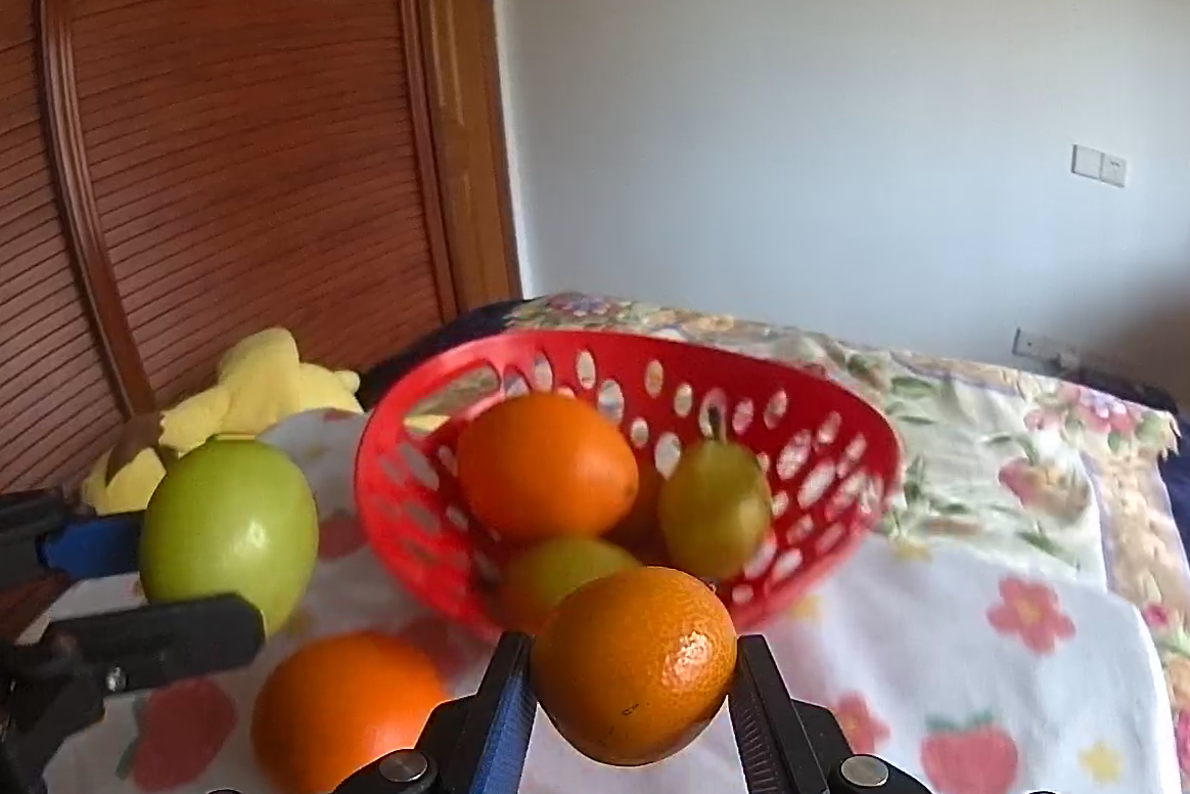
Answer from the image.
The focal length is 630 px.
Operator: Which horizontal direction does the strawberry-print cloth at pixel (1006, 678) take toward the mandarin at pixel (638, 678) in this image, right or left?
Robot: left
Operator: Hey, can you tell me if the mandarin at pixel (638, 678) is narrower than 21 mm?
Robot: no
Operator: The strawberry-print cloth at pixel (1006, 678) is staying where it is; to get the mandarin at pixel (638, 678) there, must it go farther from the camera or closer to it?
Robot: farther
